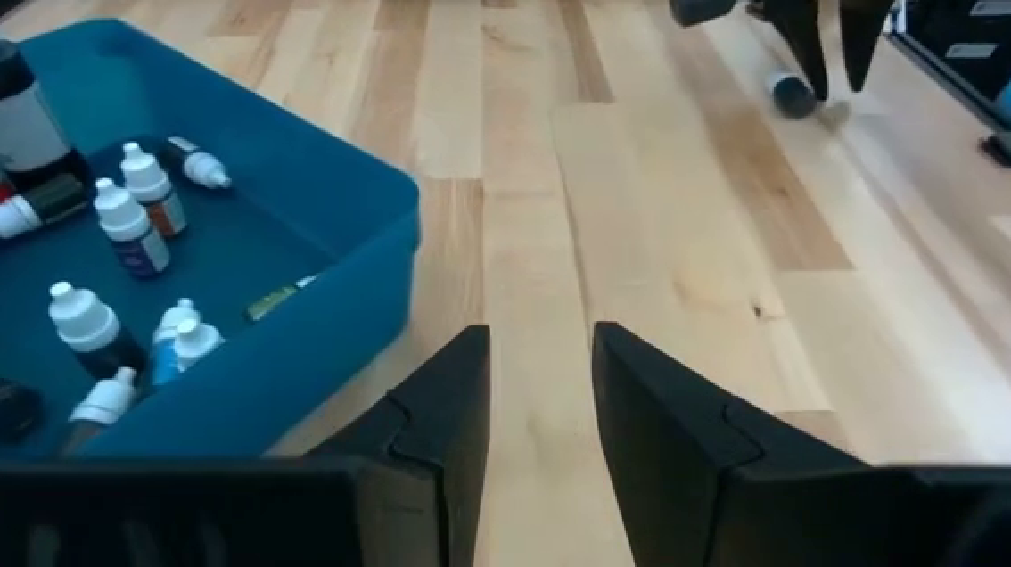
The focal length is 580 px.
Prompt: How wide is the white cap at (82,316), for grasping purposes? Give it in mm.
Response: 19 millimeters

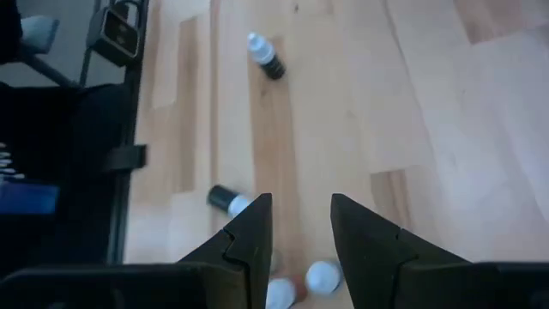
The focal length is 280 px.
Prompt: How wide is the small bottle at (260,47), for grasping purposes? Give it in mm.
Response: 17 millimeters

